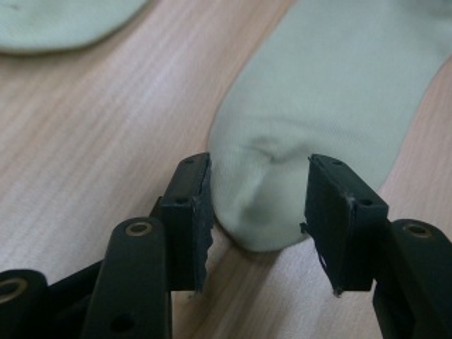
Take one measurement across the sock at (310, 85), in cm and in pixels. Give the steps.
True span ≈ 7.6 cm
Endpoints: (258, 52), (400, 144)
Span in pixels = √((400 - 258)² + (144 - 52)²) = 169 px
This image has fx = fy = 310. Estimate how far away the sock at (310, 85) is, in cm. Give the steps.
Depth = focal length × true span / span in pixels = 310 × 7.6 / 169 = 13.9 cm
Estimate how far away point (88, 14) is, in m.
0.13
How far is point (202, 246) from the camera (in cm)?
8.0
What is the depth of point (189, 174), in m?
0.09
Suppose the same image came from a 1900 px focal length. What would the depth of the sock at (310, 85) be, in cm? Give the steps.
Depth = focal length × true span / span in pixels = 1900 × 7.6 / 169 = 85.4 cm
